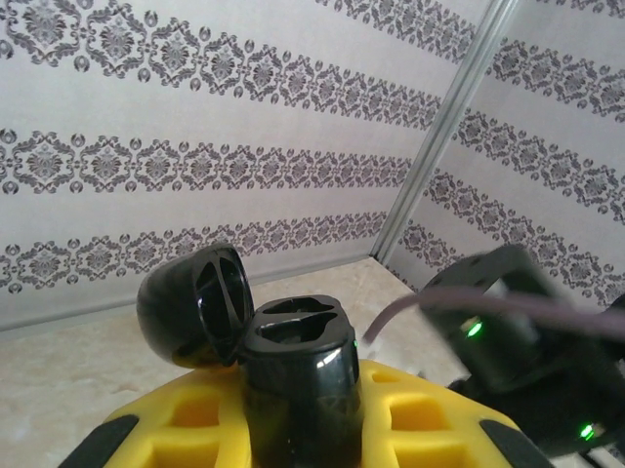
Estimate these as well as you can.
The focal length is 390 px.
depth to the surface at x=52, y=303:
489 millimetres.
depth to the surface at x=120, y=419:
64 millimetres.
depth to the surface at x=192, y=239:
577 millimetres.
